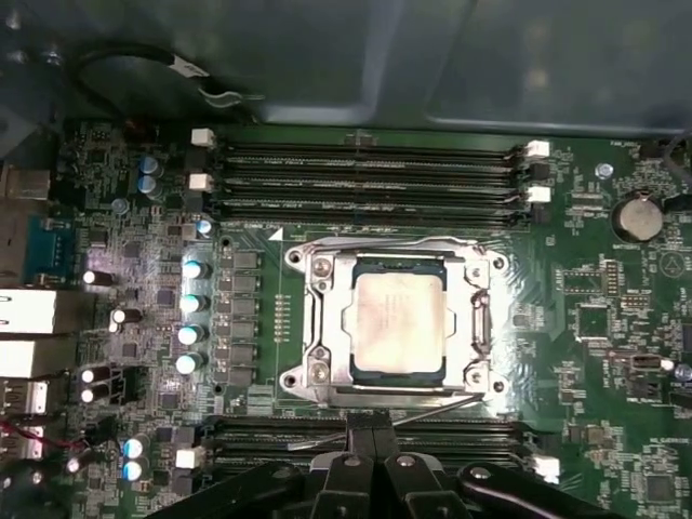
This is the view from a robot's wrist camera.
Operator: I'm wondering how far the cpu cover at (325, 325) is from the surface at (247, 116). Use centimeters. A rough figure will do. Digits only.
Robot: 10
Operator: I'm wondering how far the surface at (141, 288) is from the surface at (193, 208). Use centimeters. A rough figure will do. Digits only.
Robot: 5
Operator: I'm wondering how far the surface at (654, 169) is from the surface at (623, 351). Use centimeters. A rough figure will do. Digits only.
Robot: 9
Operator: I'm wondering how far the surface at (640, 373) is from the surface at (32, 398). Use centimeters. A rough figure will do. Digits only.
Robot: 26
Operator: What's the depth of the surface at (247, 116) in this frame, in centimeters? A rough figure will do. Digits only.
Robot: 20
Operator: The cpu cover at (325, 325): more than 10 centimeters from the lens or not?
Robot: Yes
